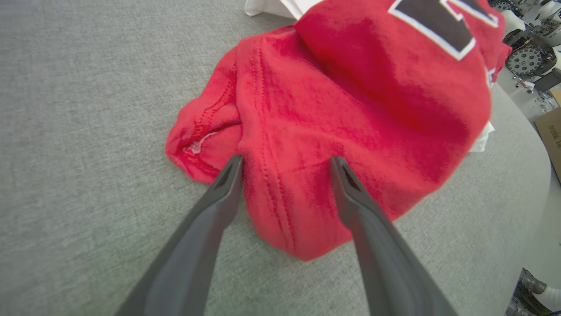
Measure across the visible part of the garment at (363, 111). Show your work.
Actual size: about 13.2 cm
Edges: (270, 32), (445, 180)
Size in pixels = sqrt((445 - 270)^2 + (180 - 32)^2) = 229 px
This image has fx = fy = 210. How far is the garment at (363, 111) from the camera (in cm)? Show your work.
Distance = focal length * actual size / size in pixels = 210 * 13.2 / 229 = 12.1 cm
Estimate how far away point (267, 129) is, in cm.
11.0
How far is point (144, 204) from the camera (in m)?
0.097
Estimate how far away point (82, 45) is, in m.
0.124
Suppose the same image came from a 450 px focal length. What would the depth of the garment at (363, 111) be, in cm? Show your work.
Distance = focal length * actual size / size in pixels = 450 * 13.2 / 229 = 25.9 cm
